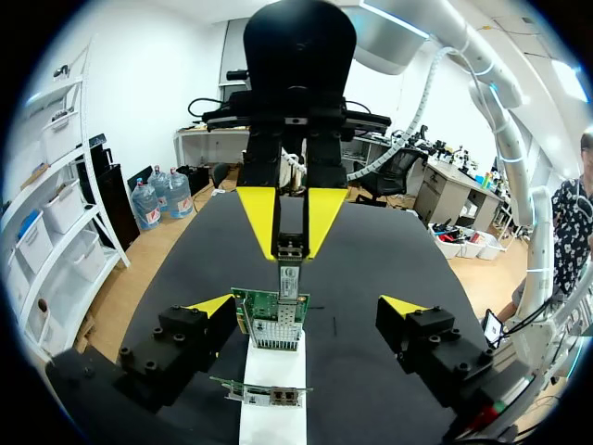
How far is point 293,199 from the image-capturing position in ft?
1.950

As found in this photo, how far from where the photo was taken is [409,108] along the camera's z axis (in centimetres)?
222.3

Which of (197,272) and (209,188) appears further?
(209,188)

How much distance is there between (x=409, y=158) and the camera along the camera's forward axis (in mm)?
1666

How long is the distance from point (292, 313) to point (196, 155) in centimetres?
324.9

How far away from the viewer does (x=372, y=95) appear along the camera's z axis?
2237 mm

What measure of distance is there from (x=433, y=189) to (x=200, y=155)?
10.761ft

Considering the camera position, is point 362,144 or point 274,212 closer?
point 274,212

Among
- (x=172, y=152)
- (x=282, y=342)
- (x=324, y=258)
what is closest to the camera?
(x=282, y=342)

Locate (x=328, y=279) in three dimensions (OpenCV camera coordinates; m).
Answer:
(0.043, 0.099, 0.355)

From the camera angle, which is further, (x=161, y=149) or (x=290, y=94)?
(x=161, y=149)

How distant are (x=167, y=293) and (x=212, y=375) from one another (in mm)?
171

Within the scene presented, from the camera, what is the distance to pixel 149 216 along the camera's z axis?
4.607 feet

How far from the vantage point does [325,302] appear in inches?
12.31

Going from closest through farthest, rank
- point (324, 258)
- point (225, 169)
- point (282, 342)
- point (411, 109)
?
1. point (282, 342)
2. point (324, 258)
3. point (225, 169)
4. point (411, 109)

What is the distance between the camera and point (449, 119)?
206.1 centimetres

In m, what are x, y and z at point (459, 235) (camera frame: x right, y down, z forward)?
(1.559, 0.084, 1.533)

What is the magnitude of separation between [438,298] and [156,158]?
2.710 metres

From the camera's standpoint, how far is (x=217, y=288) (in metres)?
0.305

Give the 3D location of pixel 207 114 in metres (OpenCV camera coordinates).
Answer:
(-0.074, -0.084, 0.114)

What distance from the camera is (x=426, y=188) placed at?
171.5cm

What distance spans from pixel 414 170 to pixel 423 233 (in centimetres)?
229.1

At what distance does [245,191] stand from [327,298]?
0.273 m
